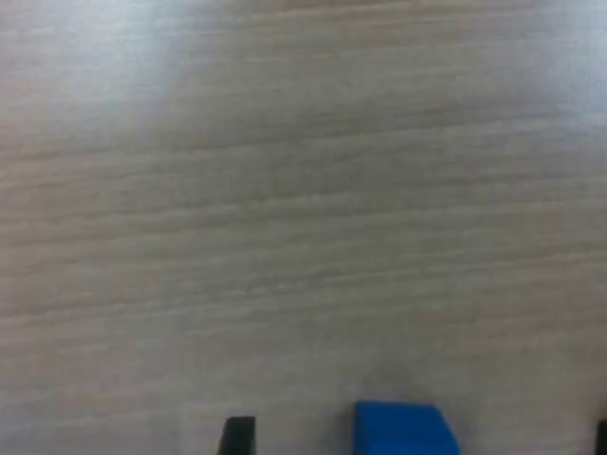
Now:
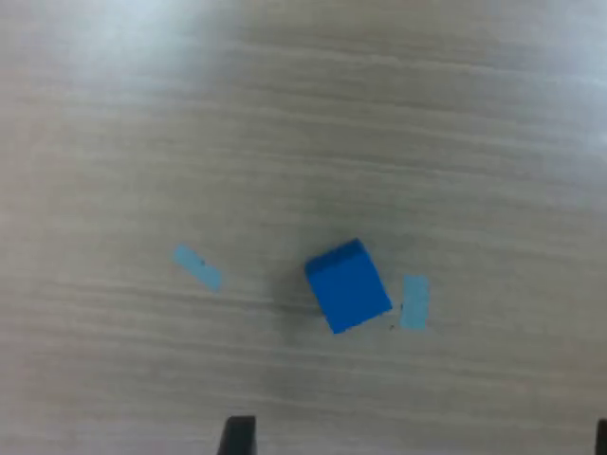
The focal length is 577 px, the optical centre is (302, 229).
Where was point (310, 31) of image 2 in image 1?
[493, 103]
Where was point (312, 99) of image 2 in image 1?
[508, 186]
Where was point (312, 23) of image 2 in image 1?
[494, 92]
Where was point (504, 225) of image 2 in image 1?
out of view
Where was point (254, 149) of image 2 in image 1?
[443, 263]
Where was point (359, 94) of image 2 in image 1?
[569, 168]
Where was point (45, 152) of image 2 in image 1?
[181, 319]
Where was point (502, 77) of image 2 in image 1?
out of view
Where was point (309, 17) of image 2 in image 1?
[489, 85]
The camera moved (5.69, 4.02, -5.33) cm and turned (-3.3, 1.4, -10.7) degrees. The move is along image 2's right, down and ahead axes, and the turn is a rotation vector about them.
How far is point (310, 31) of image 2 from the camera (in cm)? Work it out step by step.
Same point in image 1: (493, 103)
Lens distortion: small
With the camera's turn undone = (493, 103) rotated by (3.3, -1.4, 10.7) degrees = (503, 106)
Shift in x = 503 - 310 = 193 px
Pixels from centre = 503 - 302 = 201 px
Depth = (focal length * move right - pixels from centre * move ahead) / shift = (577 * 5.69 - 201 * (-5.33)) / 193 = (3283.13 - (-1071.33)) / 193 = 4354.46 / 193 = 22.6 cm
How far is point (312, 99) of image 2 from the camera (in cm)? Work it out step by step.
Same point in image 1: (508, 186)
Lens distortion: small
With the camera's turn undone = (508, 186) rotated by (3.3, -1.4, 10.7) degrees = (501, 191)
Shift in x = 501 - 312 = 189 px
Pixels from centre = 501 - 302 = 199 px
Depth = (focal length * move right - pixels from centre * move ahead) / shift = (577 * 5.69 - 199 * (-5.33)) / 189 = (3283.13 - (-1060.67)) / 189 = 4343.8 / 189 = 23.0 cm
